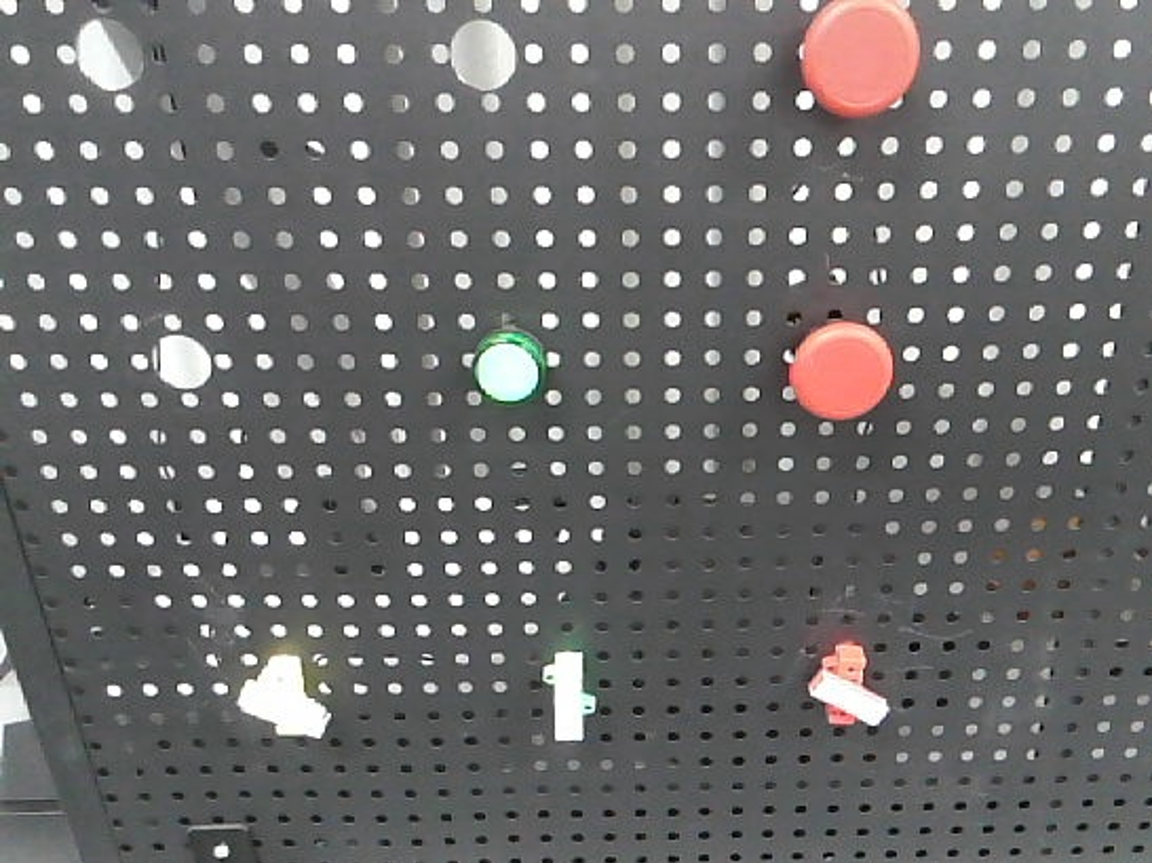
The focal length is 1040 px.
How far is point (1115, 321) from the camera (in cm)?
41.1
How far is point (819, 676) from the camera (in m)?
0.469
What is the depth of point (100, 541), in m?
0.440
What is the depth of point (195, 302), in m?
0.396
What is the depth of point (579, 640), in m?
0.467
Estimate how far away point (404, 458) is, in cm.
42.0
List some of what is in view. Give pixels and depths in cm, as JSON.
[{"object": "black perforated pegboard panel", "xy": [463, 456], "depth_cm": 42.2}, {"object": "green round push button", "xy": [509, 366], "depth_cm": 39.4}]
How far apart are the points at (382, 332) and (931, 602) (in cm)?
26.0
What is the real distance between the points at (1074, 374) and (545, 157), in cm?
22.6
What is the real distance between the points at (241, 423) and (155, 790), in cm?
20.6
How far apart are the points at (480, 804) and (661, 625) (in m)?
0.137
